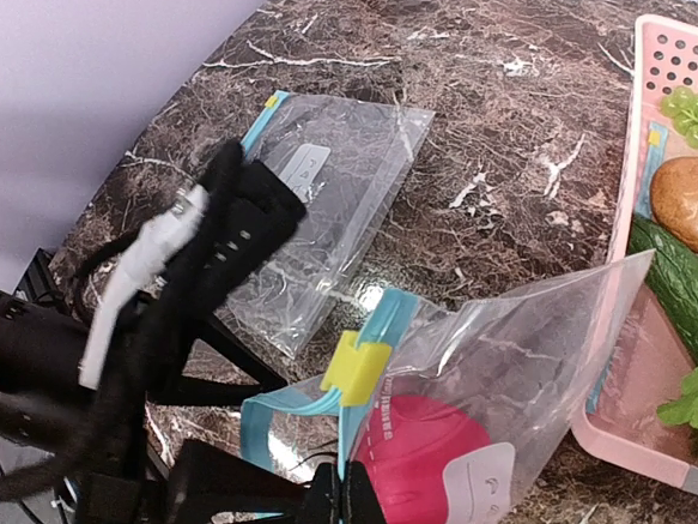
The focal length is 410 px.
**Question:** What depth would a depth sensor at the camera report for the surface at 16,452? No need to be exact.
**Answer:** around 35 cm

**Question:** Estimate the distance between the camera and the surface at 351,266. No need to be exact.
**Answer:** around 30 cm

**Question:** Say the depth of the surface at 13,362. No need to be exact.
**Answer:** around 11 cm

